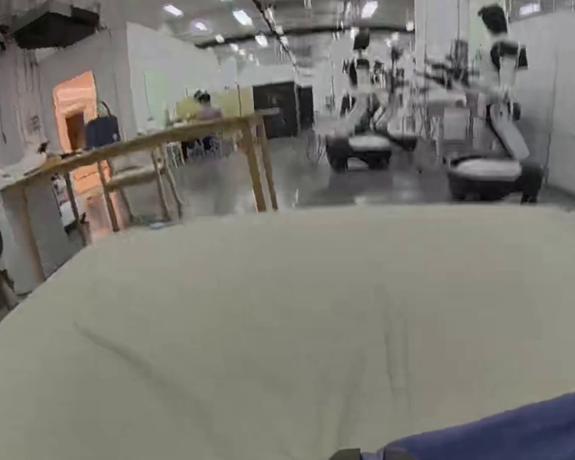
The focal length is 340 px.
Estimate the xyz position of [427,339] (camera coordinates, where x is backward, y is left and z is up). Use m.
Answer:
(-0.398, -0.177, -0.139)

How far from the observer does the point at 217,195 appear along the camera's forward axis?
3.635 m

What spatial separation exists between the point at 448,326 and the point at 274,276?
32.8 cm

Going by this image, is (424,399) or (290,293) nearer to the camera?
(424,399)

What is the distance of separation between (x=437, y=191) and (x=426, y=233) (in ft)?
7.329

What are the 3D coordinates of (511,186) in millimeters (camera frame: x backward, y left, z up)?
(-2056, -1523, 376)

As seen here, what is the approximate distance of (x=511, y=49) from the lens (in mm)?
1791

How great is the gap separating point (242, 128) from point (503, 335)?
1545mm

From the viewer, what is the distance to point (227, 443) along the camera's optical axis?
0.976 feet

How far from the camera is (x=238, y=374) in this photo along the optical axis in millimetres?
394

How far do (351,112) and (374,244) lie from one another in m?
3.166

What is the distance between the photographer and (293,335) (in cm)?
45.4

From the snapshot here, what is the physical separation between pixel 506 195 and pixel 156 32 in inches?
297.07

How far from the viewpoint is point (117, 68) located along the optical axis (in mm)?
5921

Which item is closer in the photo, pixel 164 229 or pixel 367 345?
pixel 367 345

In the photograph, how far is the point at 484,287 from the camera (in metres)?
0.492

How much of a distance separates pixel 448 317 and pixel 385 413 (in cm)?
19.8

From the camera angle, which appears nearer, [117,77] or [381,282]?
[381,282]

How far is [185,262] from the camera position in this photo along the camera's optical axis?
29.92 inches

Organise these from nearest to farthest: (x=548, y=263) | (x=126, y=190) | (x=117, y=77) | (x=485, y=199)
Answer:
(x=548, y=263) < (x=485, y=199) < (x=126, y=190) < (x=117, y=77)

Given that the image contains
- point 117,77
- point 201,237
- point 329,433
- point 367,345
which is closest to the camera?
point 329,433

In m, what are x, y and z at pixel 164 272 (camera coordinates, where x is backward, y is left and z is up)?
(-0.735, 0.274, -0.083)

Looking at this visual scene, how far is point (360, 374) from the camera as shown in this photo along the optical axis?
36.1cm
